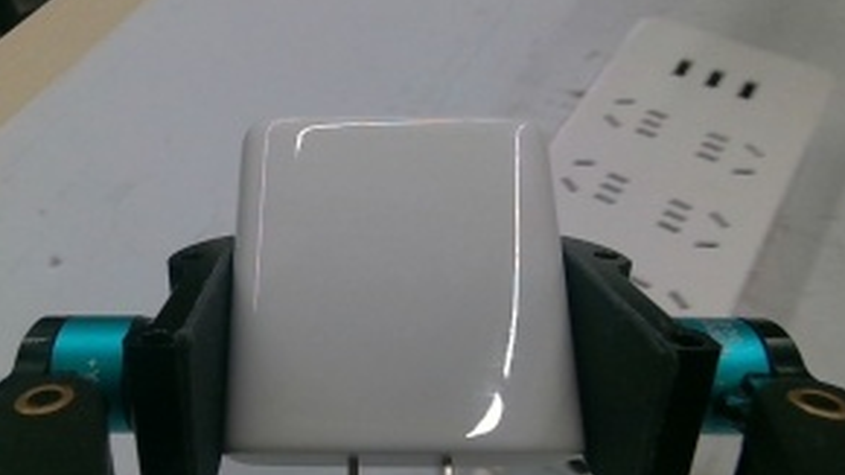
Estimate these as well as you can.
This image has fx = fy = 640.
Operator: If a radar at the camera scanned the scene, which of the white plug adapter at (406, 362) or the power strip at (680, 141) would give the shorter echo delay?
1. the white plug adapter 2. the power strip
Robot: 1
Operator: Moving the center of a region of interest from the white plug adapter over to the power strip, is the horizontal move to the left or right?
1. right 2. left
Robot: 1
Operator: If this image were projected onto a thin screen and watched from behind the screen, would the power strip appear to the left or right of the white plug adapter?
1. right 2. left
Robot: 2
